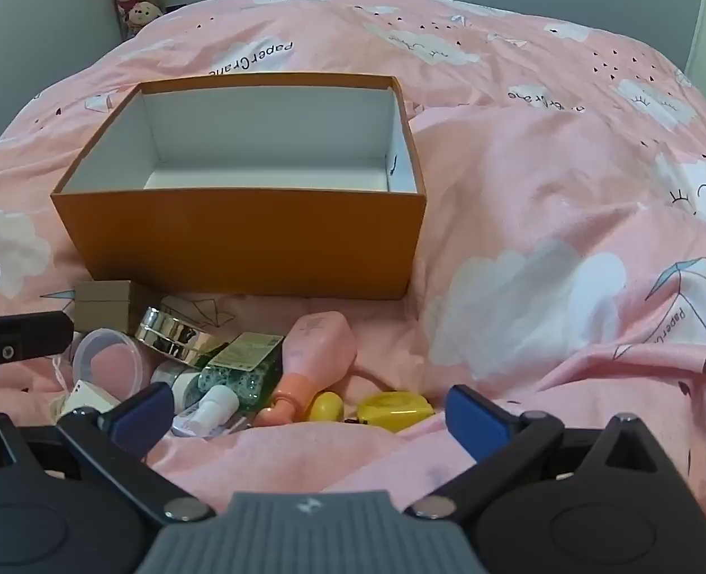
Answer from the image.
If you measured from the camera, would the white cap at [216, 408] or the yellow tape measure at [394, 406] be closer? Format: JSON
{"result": "white cap"}
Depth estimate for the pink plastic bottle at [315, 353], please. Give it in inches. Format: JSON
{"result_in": 11.4}
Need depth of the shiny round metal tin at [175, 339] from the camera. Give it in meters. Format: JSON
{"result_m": 0.289}
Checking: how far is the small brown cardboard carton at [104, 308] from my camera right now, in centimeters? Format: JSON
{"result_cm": 29.3}
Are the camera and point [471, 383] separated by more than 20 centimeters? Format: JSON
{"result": true}
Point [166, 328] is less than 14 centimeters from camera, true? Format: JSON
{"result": false}
